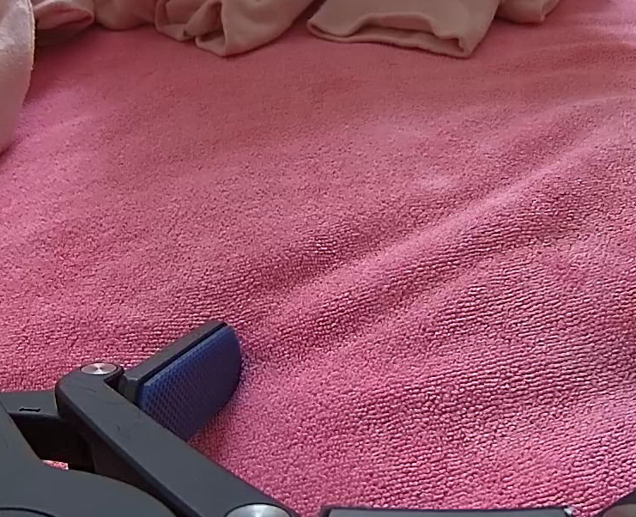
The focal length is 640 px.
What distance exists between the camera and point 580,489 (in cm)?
10.8

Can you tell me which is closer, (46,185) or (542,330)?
(542,330)

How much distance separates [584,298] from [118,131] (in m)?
0.180

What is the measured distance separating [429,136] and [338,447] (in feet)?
0.401

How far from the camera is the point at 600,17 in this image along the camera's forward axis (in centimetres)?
28.3

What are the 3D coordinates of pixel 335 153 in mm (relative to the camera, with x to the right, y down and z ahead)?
(5, -34, 210)

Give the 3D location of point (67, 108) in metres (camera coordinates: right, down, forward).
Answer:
(-0.112, -0.061, 0.262)

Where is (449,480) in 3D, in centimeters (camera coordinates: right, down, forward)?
(2.3, 4.2, 11.5)

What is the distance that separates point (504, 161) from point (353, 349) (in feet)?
0.290

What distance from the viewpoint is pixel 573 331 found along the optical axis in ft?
0.451

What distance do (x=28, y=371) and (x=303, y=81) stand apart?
0.158m

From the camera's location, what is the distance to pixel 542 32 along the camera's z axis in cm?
27.2

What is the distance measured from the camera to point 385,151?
207 millimetres

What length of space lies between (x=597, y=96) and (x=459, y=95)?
0.053 meters

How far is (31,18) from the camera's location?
0.837ft

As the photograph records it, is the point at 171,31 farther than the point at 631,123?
Yes

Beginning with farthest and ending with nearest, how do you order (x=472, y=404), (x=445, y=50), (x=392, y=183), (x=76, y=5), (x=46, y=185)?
(x=76, y=5), (x=445, y=50), (x=46, y=185), (x=392, y=183), (x=472, y=404)

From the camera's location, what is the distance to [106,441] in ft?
0.255

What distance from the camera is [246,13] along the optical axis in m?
0.276

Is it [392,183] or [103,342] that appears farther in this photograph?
[392,183]

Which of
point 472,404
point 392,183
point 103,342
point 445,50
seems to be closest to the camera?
point 472,404

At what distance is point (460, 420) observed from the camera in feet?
0.410

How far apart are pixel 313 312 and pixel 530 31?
195mm
